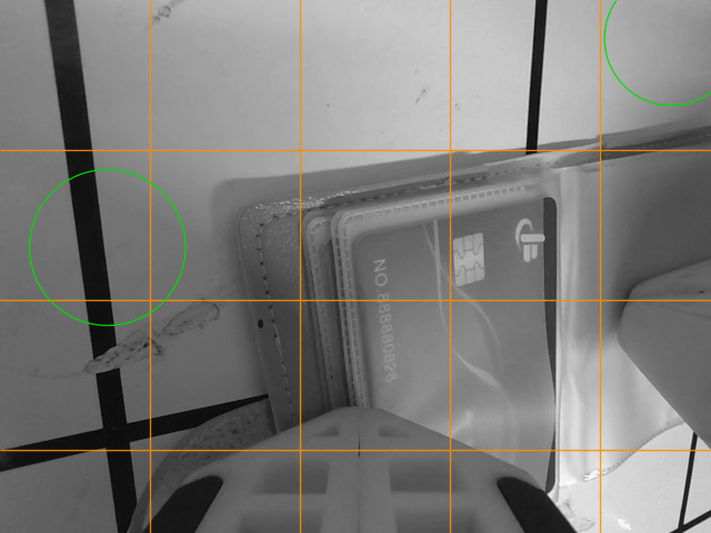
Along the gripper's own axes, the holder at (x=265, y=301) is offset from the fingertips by 1.9cm to the left, 2.8cm up and 0.5cm forward.
